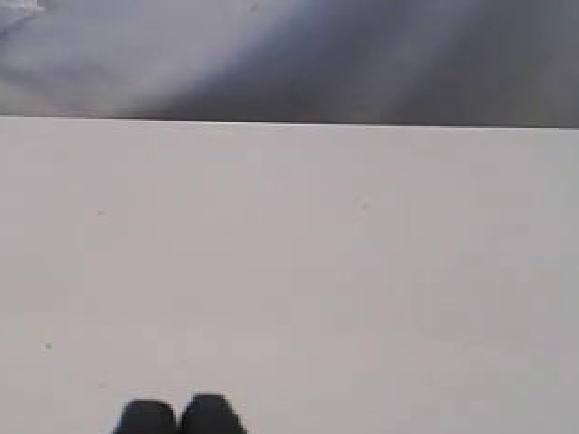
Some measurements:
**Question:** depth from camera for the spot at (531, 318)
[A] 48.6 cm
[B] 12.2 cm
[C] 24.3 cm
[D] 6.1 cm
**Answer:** A

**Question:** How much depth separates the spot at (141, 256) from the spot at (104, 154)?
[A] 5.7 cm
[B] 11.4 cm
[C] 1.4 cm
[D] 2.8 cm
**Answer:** B

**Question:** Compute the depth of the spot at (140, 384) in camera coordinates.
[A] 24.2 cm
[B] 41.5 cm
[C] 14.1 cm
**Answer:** B

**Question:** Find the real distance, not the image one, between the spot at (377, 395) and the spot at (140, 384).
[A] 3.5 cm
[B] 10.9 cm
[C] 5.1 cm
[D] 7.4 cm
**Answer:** B

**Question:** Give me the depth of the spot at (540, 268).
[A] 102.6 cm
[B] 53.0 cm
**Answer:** B

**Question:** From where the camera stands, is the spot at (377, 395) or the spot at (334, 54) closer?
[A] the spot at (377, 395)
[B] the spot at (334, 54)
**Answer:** A

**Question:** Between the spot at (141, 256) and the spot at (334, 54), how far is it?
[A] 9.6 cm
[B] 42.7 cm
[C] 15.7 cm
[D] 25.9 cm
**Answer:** B

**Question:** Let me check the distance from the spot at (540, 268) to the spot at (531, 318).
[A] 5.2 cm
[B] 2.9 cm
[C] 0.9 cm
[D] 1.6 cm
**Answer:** A

